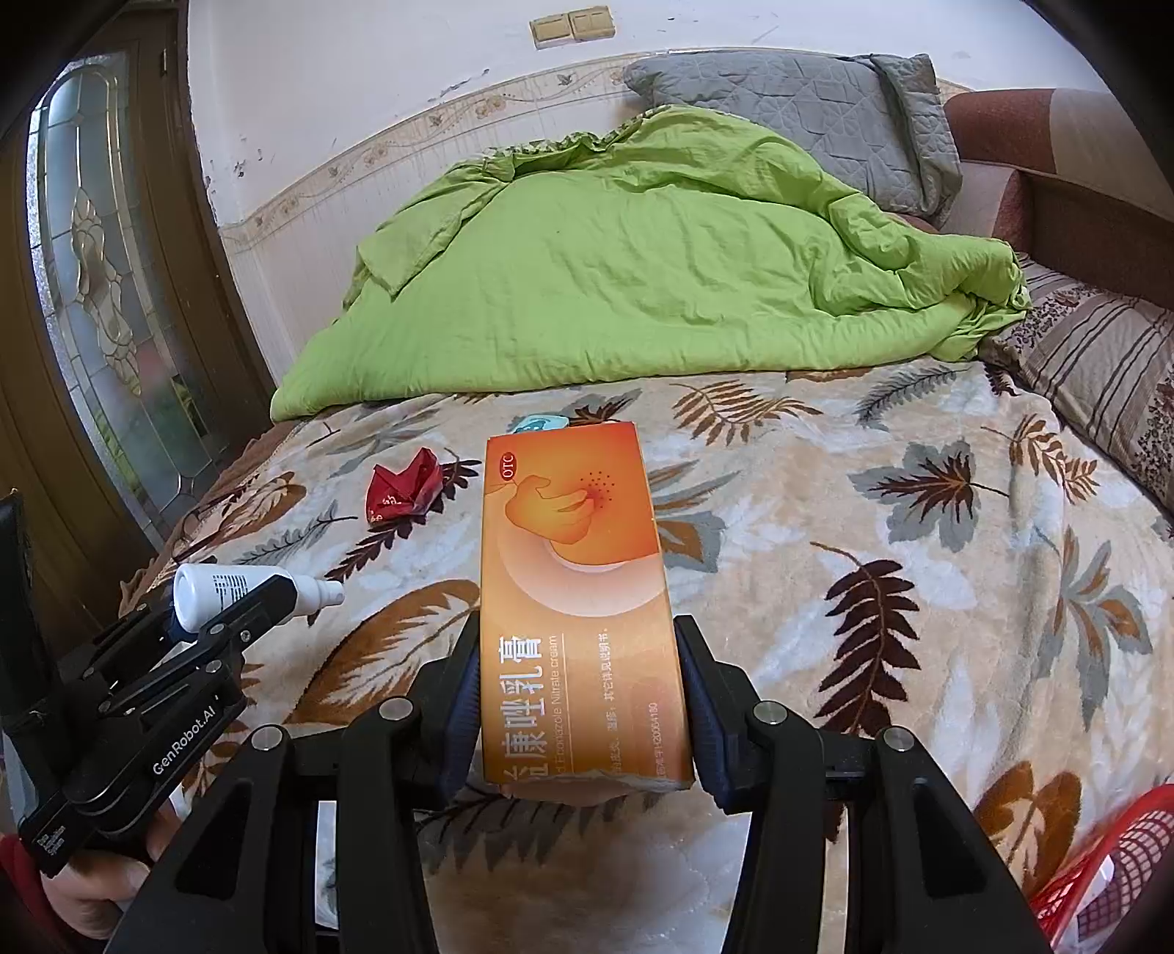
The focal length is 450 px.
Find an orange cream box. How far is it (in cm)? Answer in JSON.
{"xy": [580, 674], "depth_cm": 9.3}
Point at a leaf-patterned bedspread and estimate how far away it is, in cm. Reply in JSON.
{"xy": [902, 544], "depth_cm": 24.0}
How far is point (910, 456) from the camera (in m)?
0.31
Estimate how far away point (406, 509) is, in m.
0.37
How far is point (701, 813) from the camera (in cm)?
15.4
